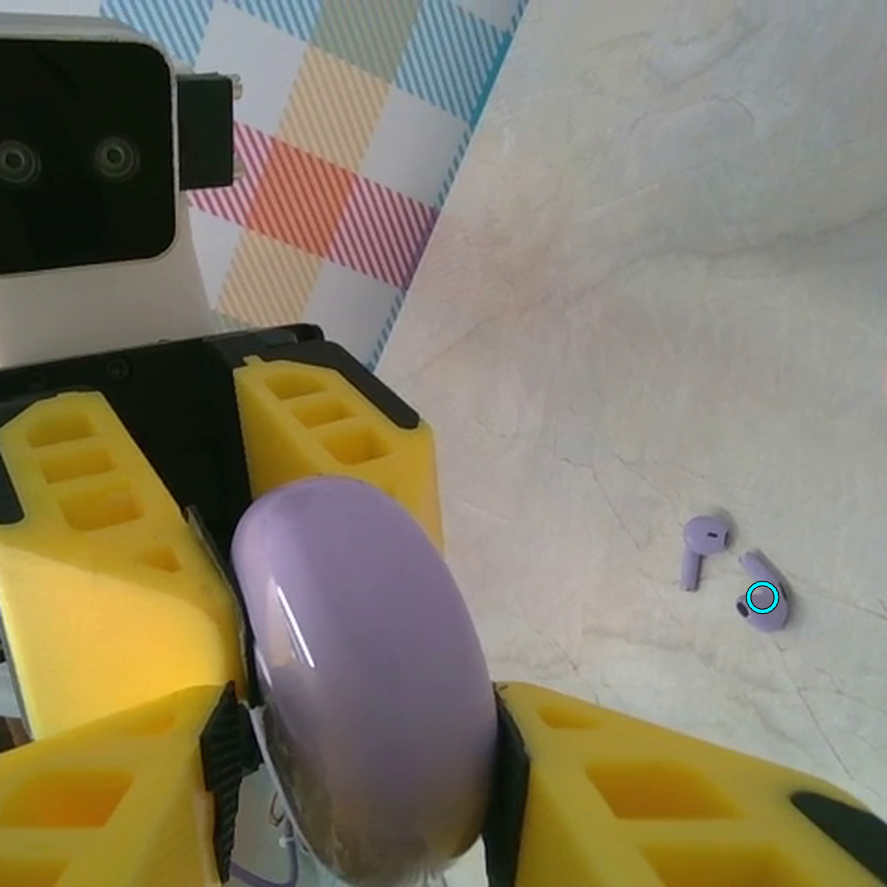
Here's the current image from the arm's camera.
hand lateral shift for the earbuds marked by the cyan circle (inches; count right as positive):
6
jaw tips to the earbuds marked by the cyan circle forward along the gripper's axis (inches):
6
